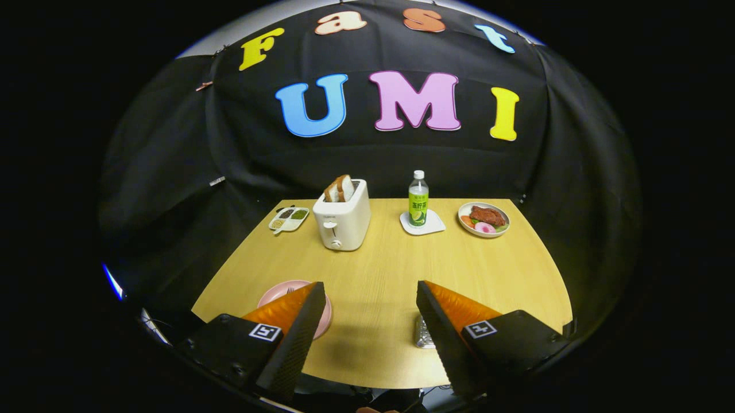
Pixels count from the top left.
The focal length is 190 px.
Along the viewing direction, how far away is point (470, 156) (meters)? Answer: 0.704 meters.
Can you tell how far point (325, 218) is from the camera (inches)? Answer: 19.0 inches.
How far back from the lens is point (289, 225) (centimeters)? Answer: 69.2 centimeters.
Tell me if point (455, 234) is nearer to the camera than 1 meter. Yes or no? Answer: Yes.
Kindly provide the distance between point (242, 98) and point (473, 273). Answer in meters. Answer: 1.231 meters.
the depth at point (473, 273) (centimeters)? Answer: 41.6 centimeters.
